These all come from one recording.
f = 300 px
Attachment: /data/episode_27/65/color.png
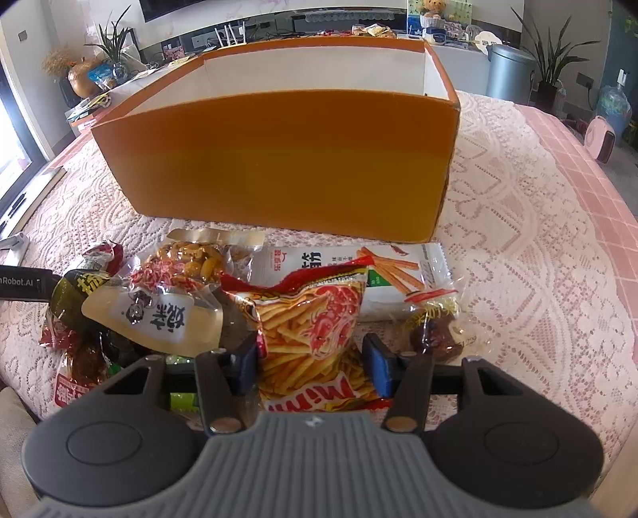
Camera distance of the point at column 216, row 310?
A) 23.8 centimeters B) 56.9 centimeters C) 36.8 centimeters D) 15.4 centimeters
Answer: D
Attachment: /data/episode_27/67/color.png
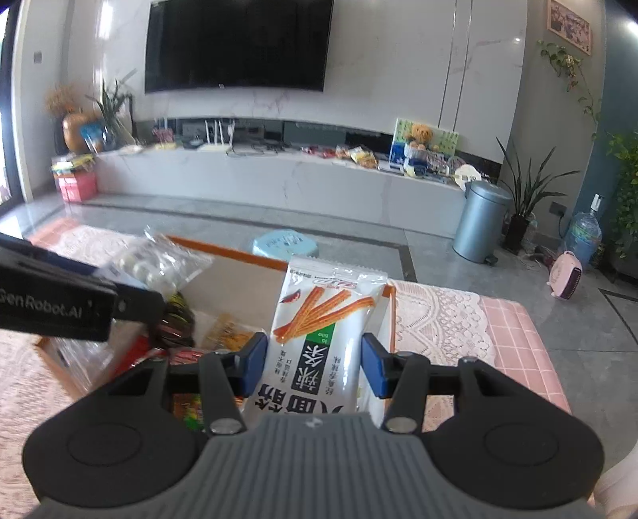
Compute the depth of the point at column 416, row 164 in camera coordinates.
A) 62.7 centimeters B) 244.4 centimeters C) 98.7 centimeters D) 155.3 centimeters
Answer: D
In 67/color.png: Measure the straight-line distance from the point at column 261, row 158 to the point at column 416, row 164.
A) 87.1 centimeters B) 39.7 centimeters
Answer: A
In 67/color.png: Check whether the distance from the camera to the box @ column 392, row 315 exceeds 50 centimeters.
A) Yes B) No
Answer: B
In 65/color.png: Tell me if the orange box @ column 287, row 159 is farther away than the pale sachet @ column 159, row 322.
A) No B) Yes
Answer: B
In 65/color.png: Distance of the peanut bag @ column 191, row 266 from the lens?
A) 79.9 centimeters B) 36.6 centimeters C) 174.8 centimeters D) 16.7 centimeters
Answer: D
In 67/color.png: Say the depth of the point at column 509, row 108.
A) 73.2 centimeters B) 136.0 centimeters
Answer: B
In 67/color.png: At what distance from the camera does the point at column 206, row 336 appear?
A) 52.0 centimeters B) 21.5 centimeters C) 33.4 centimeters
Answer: C
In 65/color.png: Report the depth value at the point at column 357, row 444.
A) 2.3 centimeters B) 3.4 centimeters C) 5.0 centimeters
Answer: C
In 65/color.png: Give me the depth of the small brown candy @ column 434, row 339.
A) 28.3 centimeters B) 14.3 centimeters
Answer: B
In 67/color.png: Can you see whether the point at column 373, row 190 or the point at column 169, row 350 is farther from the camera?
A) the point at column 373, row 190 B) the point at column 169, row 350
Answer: A
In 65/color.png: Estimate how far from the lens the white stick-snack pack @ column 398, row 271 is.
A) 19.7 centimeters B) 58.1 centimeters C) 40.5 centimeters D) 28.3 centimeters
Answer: A
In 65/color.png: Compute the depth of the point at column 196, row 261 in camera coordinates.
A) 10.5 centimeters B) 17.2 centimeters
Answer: B
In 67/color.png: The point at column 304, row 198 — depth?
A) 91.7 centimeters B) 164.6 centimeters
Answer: B
